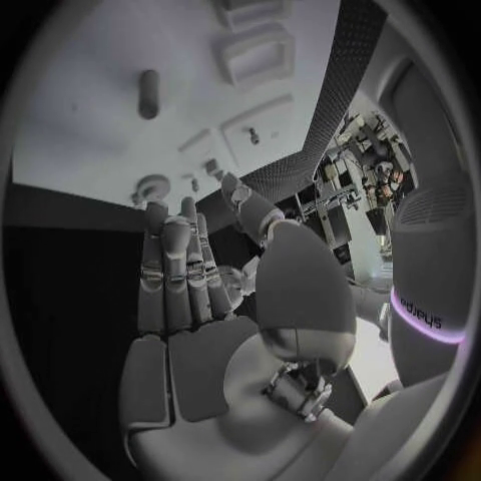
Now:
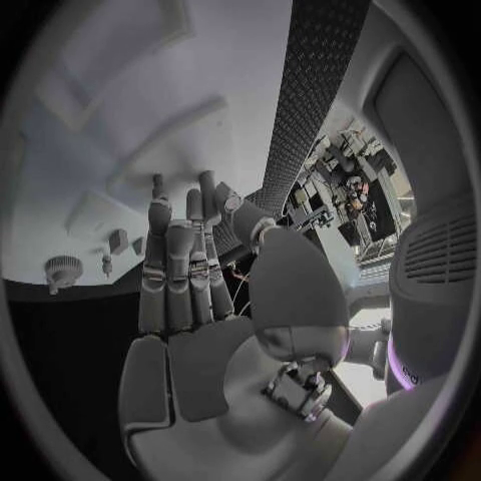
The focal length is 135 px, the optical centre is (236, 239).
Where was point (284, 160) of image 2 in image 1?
[319, 131]
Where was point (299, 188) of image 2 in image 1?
[329, 163]
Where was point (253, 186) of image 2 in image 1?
[296, 148]
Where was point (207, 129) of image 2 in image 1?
[282, 109]
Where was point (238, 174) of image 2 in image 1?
[289, 137]
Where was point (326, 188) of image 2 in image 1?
[357, 169]
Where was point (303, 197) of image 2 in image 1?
[332, 173]
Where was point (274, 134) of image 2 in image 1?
[313, 114]
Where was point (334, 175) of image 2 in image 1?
[366, 157]
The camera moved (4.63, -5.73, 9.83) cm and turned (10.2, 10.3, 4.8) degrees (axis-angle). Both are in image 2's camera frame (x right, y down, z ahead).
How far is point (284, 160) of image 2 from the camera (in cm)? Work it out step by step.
Match in image 1: (319, 131)
Lens distortion: too large to triangulate
Estimated depth ≈ 20.0 cm
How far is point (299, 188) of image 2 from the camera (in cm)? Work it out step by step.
Match in image 1: (329, 163)
Lens distortion: too large to triangulate
Estimated depth ≈ 132.8 cm
